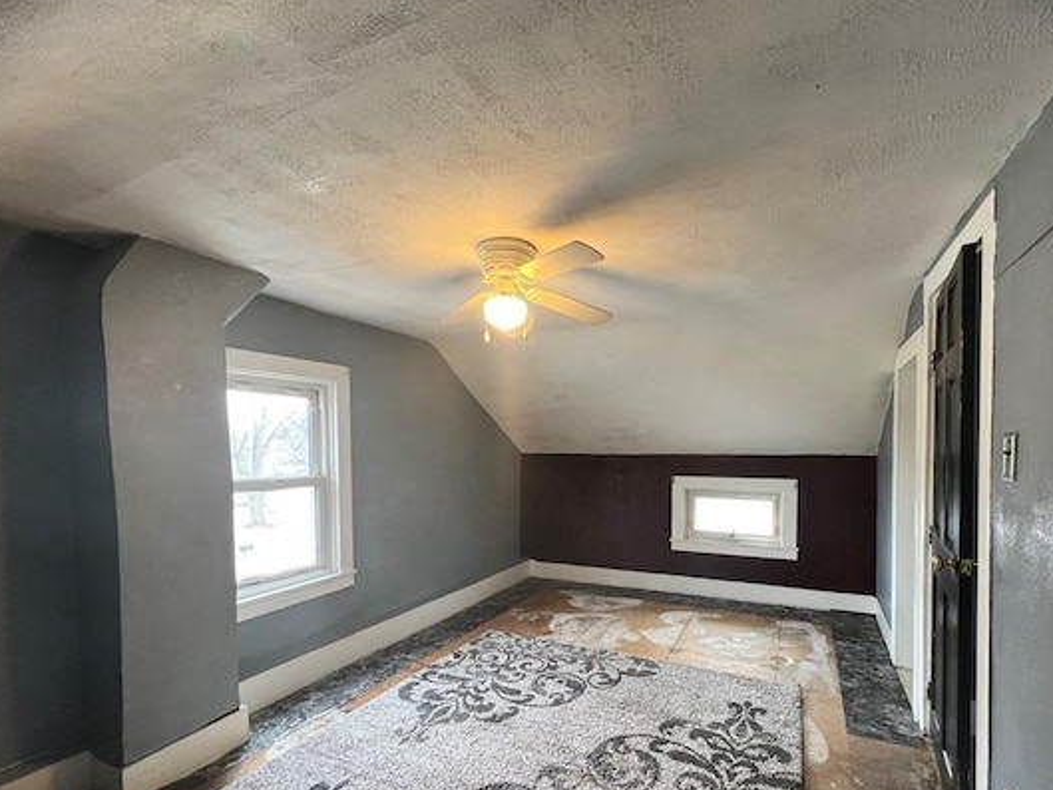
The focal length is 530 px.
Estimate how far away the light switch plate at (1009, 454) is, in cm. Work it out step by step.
Edges: (1010, 431), (1008, 482)
Real size ≈ 13.6 cm
Size in pixels = √((1010 − 1008)² + (482 − 431)²) = 51 px
Depth = focal length × real size ÷ size in pixels = 530 × 13.6 ÷ 51 = 141.3 cm
